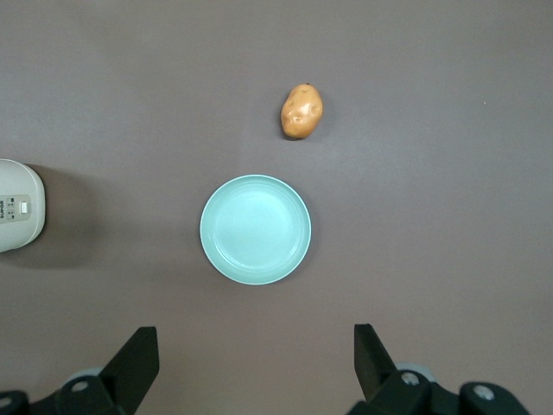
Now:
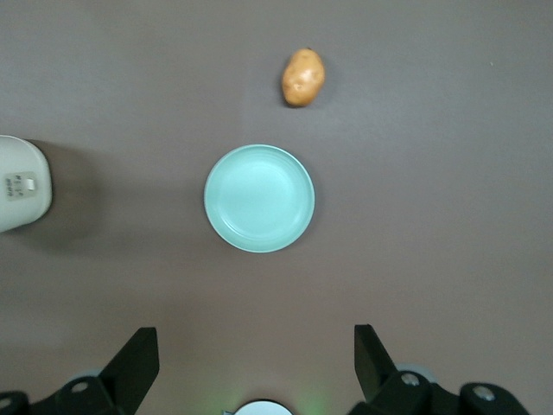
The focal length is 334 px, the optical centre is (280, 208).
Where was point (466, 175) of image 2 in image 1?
[464, 210]
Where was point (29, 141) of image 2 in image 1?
[27, 165]
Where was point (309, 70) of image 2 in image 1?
[308, 104]
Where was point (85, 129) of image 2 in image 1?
[84, 155]
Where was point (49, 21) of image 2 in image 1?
[60, 53]
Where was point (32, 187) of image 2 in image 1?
[25, 210]
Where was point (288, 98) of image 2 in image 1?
[286, 130]
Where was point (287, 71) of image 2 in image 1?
[286, 104]
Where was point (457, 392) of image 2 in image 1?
on the gripper
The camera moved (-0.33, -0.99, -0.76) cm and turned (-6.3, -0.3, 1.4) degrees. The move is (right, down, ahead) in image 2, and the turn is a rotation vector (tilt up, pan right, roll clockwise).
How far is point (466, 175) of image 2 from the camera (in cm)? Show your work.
Same point in image 1: (464, 210)
Lens distortion: small
With the camera's turn undone = (464, 210) rotated by (6.3, 0.3, -1.4) degrees = (467, 169)
Parallax in y = 169 − 175 = -6 px, too small to triangulate
Depth by eye ≈ 61.6 cm
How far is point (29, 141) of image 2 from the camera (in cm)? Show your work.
Same point in image 1: (27, 165)
Lens distortion: small
With the camera's turn undone = (27, 165) rotated by (6.3, 0.3, -1.4) degrees = (23, 134)
Parallax in y = 134 − 141 = -7 px, too small to triangulate
Depth by eye ≈ 61.2 cm
